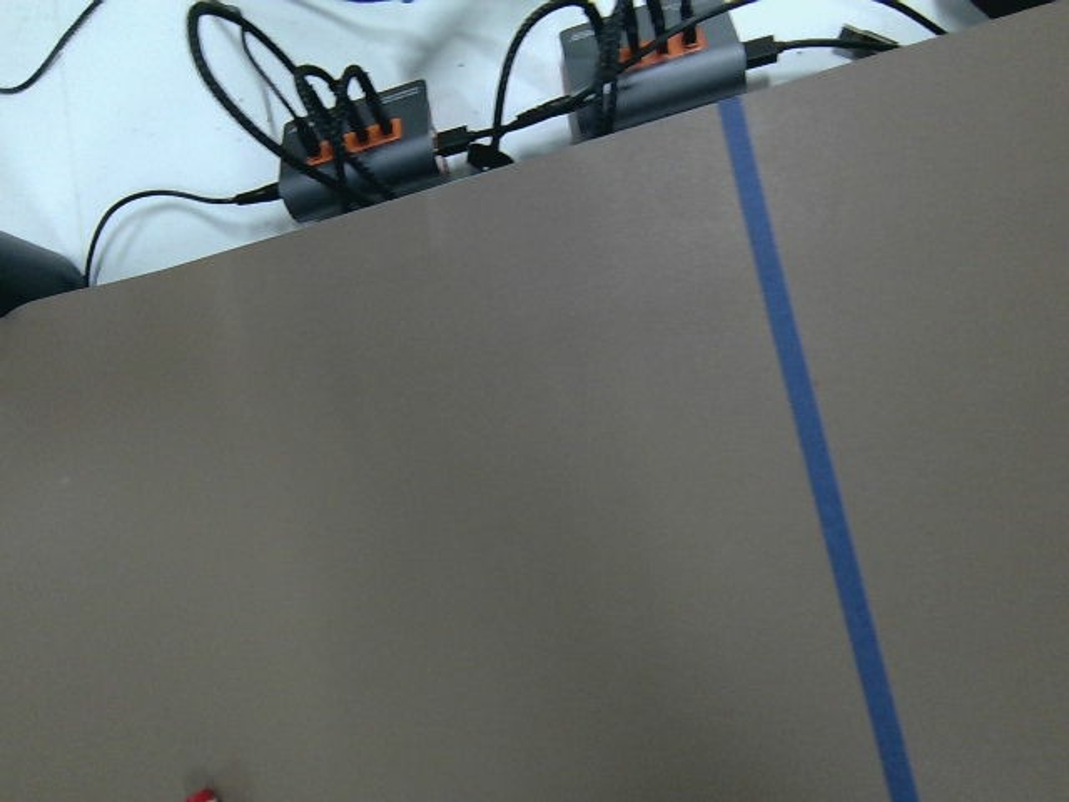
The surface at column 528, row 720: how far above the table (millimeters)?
around 0 mm
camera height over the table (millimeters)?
around 332 mm
